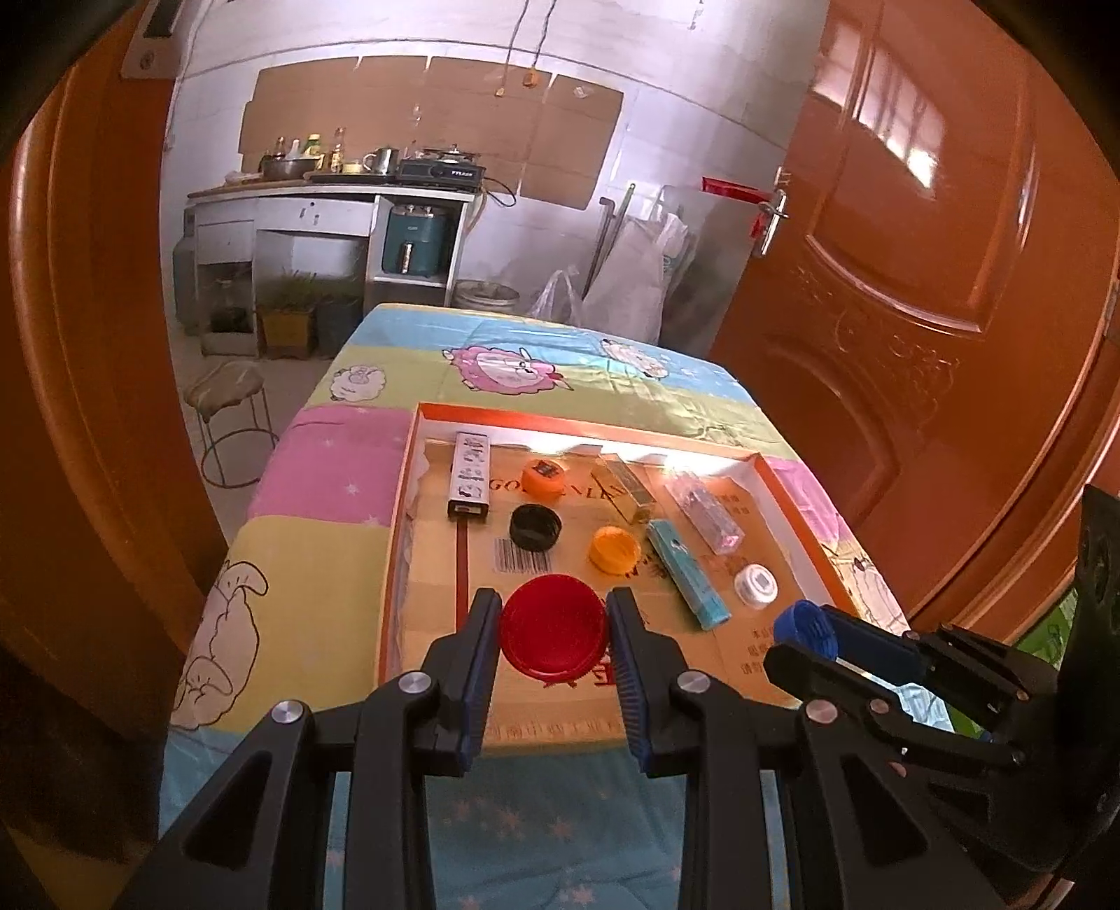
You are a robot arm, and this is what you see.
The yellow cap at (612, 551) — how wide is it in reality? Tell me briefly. Something like 0.030 metres.
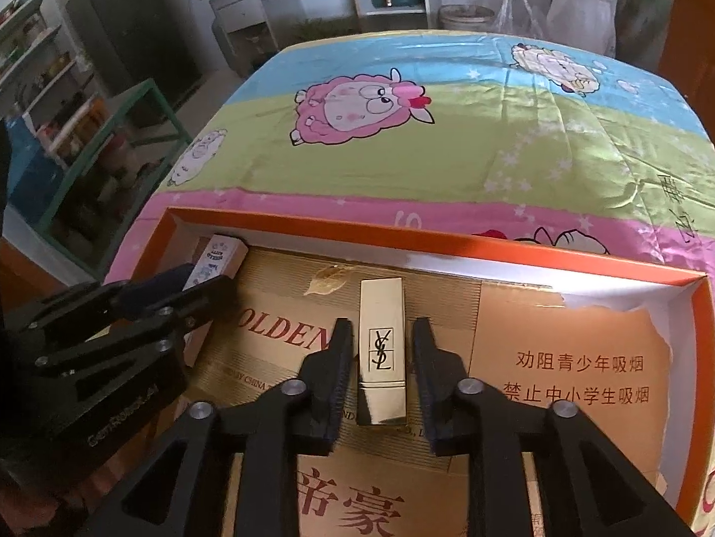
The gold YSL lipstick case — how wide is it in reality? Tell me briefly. Something like 0.017 metres.
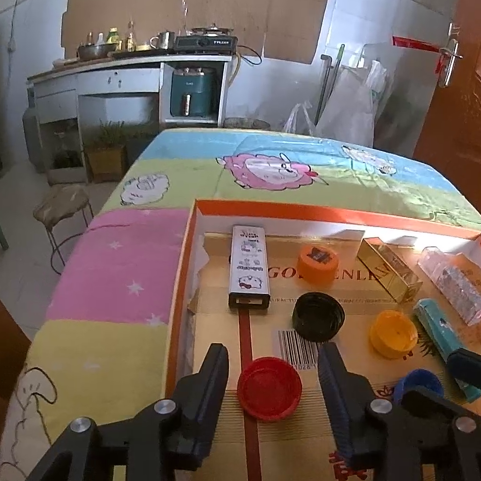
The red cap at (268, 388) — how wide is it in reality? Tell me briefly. Something like 0.030 metres.
